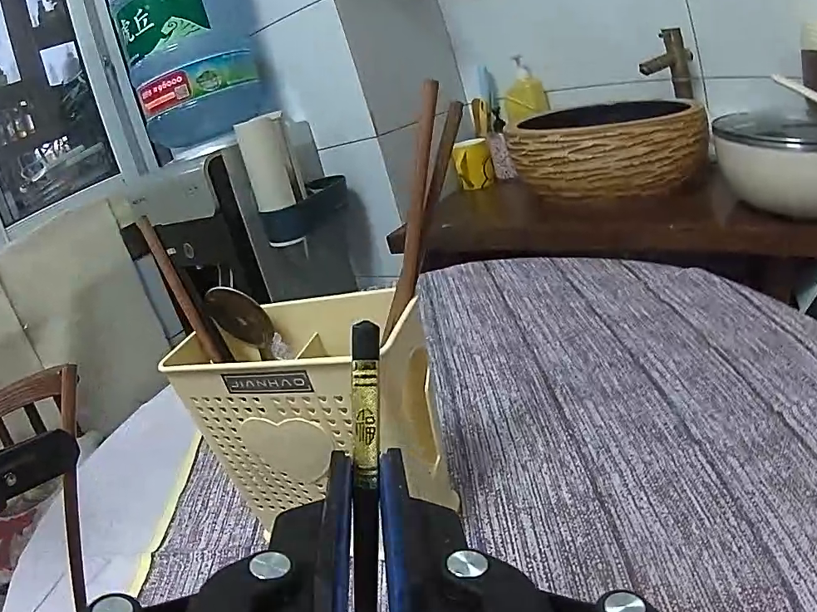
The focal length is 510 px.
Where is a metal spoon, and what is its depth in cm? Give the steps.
Location: (235, 312)
Endpoints: (208, 291), (273, 341)
Apparent size = √((273 − 208)² + (341 − 291)²) = 82 px
True size ≈ 5.1 cm
Distance from the camera = focal length × true size / apparent size = 510 × 5.1 / 82 = 31.7 cm
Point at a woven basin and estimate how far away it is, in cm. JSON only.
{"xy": [627, 148], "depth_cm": 63.7}
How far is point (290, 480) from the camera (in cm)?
29.0
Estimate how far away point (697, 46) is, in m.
0.758
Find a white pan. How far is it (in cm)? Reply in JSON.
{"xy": [785, 181], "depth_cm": 47.6}
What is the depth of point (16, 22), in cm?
82.2
